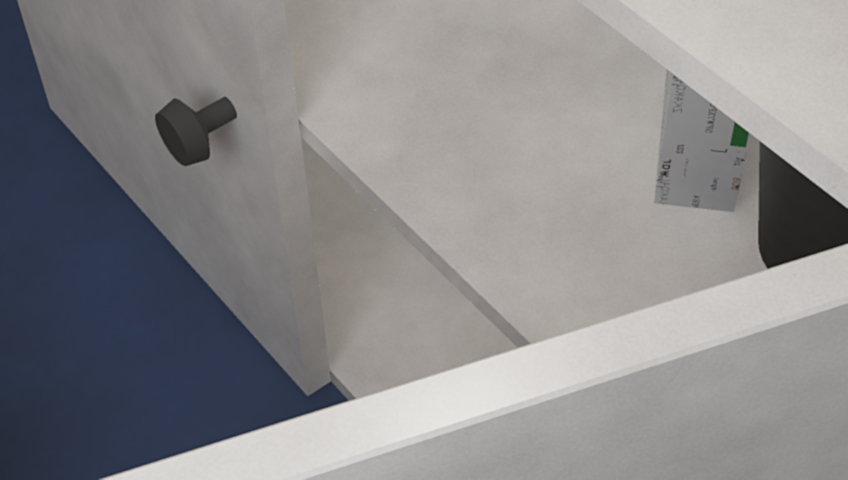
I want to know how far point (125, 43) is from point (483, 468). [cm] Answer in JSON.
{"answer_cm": 41.5}
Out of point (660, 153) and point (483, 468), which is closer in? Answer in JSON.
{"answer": "point (483, 468)"}
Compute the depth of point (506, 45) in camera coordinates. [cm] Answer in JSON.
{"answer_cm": 61.7}
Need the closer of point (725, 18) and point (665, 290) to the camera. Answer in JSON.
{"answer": "point (725, 18)"}
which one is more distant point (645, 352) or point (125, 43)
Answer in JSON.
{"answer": "point (125, 43)"}
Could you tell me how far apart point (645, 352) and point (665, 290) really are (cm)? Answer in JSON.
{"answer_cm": 23.2}
